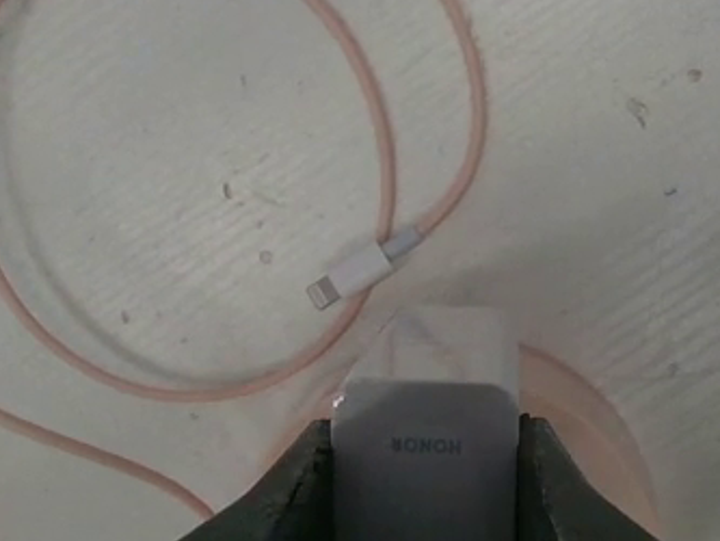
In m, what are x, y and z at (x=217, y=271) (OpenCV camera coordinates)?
(-0.035, 0.000, 0.219)

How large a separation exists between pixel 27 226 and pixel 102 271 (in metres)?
0.02

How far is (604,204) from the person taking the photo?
0.19 m

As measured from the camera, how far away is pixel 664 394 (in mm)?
199

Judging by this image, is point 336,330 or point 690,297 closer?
point 690,297

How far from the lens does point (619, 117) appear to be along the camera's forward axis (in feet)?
0.62

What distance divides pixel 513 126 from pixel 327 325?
2.65 inches

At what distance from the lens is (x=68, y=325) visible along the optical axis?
0.23 metres

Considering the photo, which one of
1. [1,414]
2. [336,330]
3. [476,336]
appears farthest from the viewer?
[1,414]

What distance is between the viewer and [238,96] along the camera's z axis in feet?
0.69

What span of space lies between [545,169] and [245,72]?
76mm

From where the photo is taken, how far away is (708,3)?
0.18m

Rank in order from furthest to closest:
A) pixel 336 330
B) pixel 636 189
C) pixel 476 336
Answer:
pixel 336 330
pixel 636 189
pixel 476 336

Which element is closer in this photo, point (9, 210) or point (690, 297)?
point (690, 297)

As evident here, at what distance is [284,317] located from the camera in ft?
0.71

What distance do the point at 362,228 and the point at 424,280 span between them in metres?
0.02

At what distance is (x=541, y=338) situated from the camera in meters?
0.20

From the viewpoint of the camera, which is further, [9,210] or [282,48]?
[9,210]

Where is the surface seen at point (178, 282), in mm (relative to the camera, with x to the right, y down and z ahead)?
(-45, 3, 222)

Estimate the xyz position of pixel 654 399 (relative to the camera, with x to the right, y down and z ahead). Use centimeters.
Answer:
(7.2, 3.2, 20.0)

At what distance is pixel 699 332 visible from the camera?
0.637 feet

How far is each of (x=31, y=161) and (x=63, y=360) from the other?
2.04 inches

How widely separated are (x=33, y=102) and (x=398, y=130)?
3.62 inches
